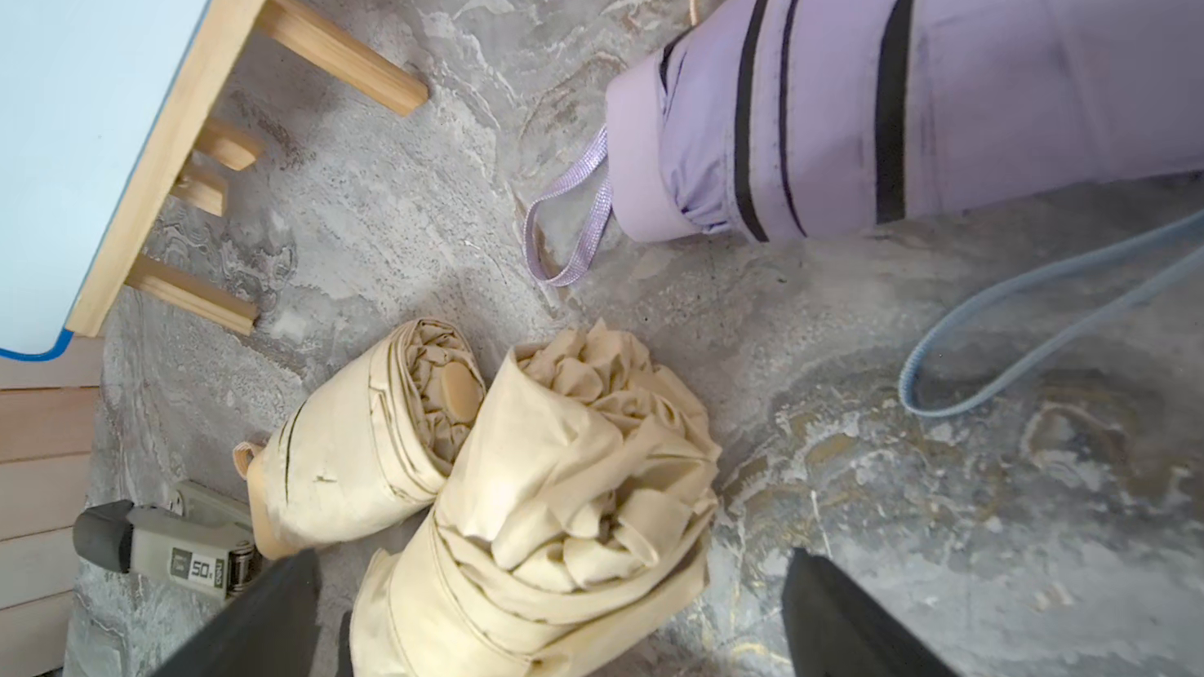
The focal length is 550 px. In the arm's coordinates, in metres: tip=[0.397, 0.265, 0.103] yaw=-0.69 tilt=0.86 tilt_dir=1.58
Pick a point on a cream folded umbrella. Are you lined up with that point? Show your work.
Cream folded umbrella: at (568, 451)
Going straight down, the gripper lands at: (652, 537)
Offset right in the image ≈ -0.018 m
Offset up in the image ≈ 0.016 m
Image right, in the arm's axes = (cos(yaw), sin(yaw)) = (cos(-0.69), sin(-0.69)) = (0.771, -0.637)
Image up, in the arm's axes = (-sin(yaw), cos(yaw)) = (0.637, 0.771)
Move = offset right * image right + offset up * image up = -0.018 * (0.771, -0.637) + 0.016 * (0.637, 0.771) = (-0.004, 0.024) m
Goal = tip + move = (0.397, 0.265) + (-0.004, 0.024) = (0.393, 0.289) m
Distance to move = sqrt((-0.004)^2 + 0.024^2) = 0.024 m
Lined up (within 0.02 m)? 0.024 >= 0.02, so no
